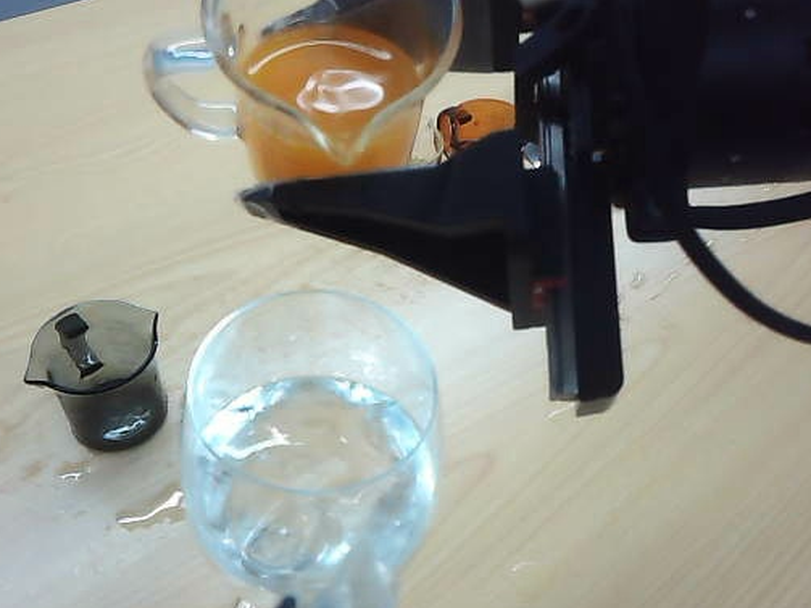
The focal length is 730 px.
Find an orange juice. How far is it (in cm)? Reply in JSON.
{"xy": [337, 73], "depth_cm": 18.5}
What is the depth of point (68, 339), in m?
0.382
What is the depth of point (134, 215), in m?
0.507
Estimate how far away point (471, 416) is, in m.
0.421
